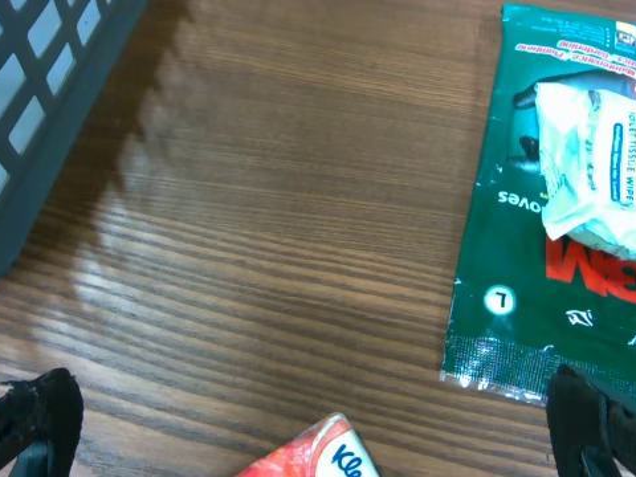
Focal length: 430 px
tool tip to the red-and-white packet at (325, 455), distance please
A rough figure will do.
9 centimeters.
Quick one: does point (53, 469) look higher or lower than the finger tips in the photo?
Lower.
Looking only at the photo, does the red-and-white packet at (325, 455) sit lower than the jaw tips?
Yes.
